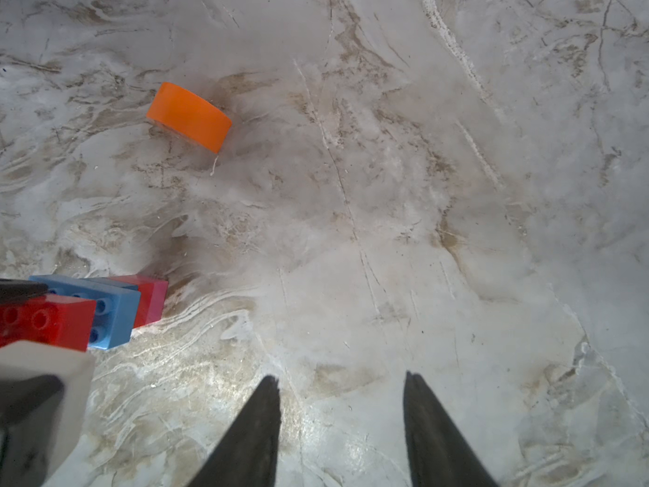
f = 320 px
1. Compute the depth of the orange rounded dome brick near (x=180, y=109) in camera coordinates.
0.256 m
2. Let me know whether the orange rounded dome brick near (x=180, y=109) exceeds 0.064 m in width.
no
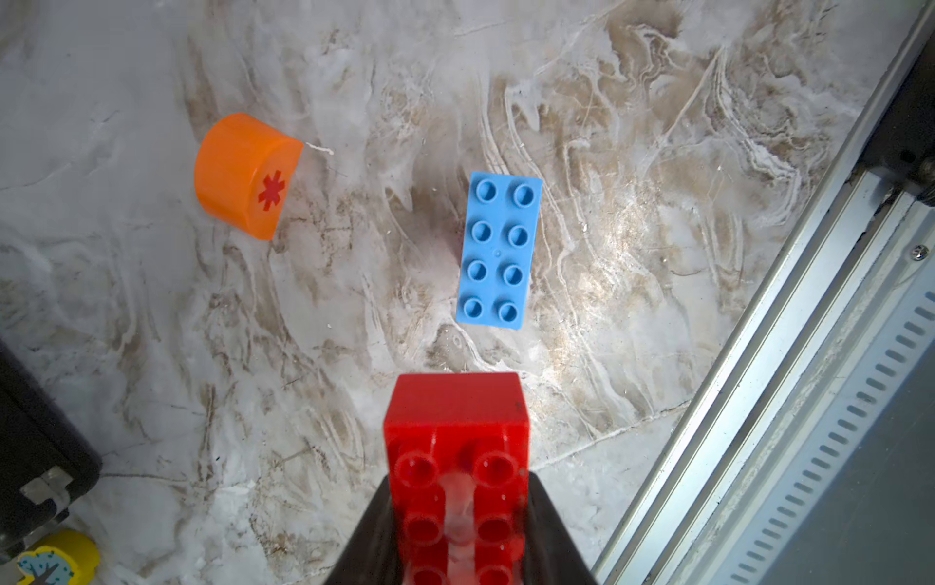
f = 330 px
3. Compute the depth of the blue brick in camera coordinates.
0.143 m
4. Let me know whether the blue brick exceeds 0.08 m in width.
no
